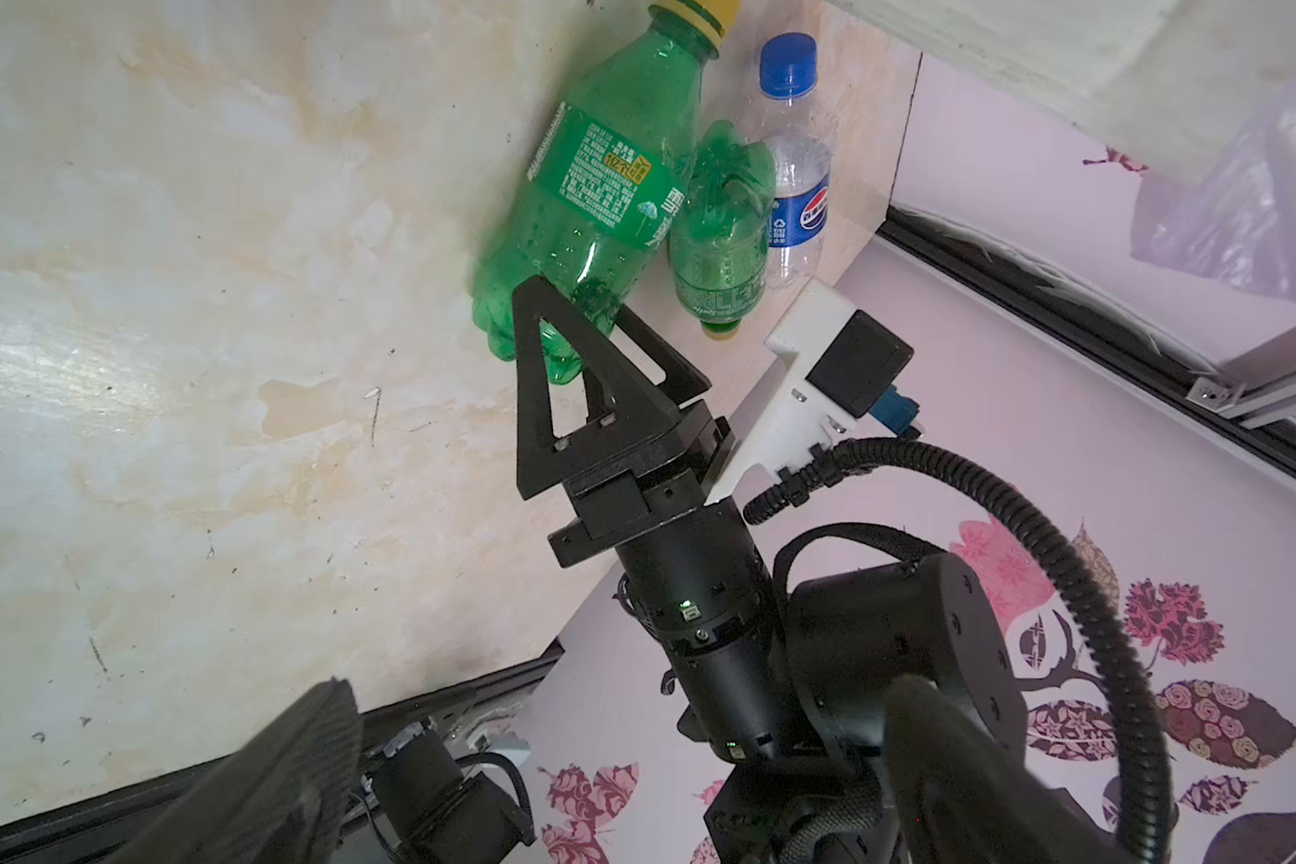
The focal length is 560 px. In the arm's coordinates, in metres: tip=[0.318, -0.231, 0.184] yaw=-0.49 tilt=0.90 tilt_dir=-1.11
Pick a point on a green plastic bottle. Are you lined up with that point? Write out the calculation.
Green plastic bottle: pixel (609, 173)
Spot straight below the gripper: (183, 226)
Error right in the picture ≈ 0.134 m
Error up in the picture ≈ -0.027 m (as if seen from straight overhead; perspective puts the point's pixel above the landing spot)
Picture right, in the arm's axes = (cos(yaw), sin(yaw)) = (cos(-0.49), sin(-0.49)) = (0.882, -0.471)
Picture up, in the arm's axes = (-sin(yaw), cos(yaw)) = (0.471, 0.882)
Move = error right * picture right + error up * picture up = 0.134 * (0.882, -0.471) + (-0.027) * (0.471, 0.882) = (0.105, -0.087) m
Target = tip + move = (0.318, -0.231) + (0.105, -0.087) = (0.423, -0.318) m
Length of the move = sqrt(0.105^2 + (-0.087)^2) = 0.136 m
Lined up (within 0.02 m)? 0.136 >= 0.02, so no
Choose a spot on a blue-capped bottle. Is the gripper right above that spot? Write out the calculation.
Blue-capped bottle: pixel (787, 120)
Spot straight below the gripper: (183, 226)
Error right in the picture ≈ 0.288 m
Error up in the picture ≈ -0.068 m (as if seen from straight overhead; perspective puts the point's pixel above the landing spot)
Picture right, in the arm's axes = (cos(yaw), sin(yaw)) = (cos(-0.49), sin(-0.49)) = (0.882, -0.471)
Picture up, in the arm's axes = (-sin(yaw), cos(yaw)) = (0.471, 0.882)
Move = error right * picture right + error up * picture up = 0.288 * (0.882, -0.471) + (-0.068) * (0.471, 0.882) = (0.222, -0.196) m
Target = tip + move = (0.318, -0.231) + (0.222, -0.196) = (0.540, -0.427) m
Length of the move = sqrt(0.222^2 + (-0.196)^2) = 0.296 m
Lined up (within 0.02 m)? 0.296 >= 0.02, so no
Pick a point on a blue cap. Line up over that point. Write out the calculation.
Blue cap: pixel (787, 64)
Spot straight below the gripper: (183, 226)
Error right in the picture ≈ 0.281 m
Error up in the picture ≈ -0.038 m (as if seen from straight overhead; perspective puts the point's pixel above the landing spot)
Picture right, in the arm's axes = (cos(yaw), sin(yaw)) = (cos(-0.49), sin(-0.49)) = (0.882, -0.471)
Picture up, in the arm's axes = (-sin(yaw), cos(yaw)) = (0.471, 0.882)
Move = error right * picture right + error up * picture up = 0.281 * (0.882, -0.471) + (-0.038) * (0.471, 0.882) = (0.230, -0.166) m
Target = tip + move = (0.318, -0.231) + (0.230, -0.166) = (0.548, -0.397) m
Length of the move = sqrt(0.230^2 + (-0.166)^2) = 0.284 m
Lined up before the move (within 0.02 m)? 0.284 >= 0.02, so no
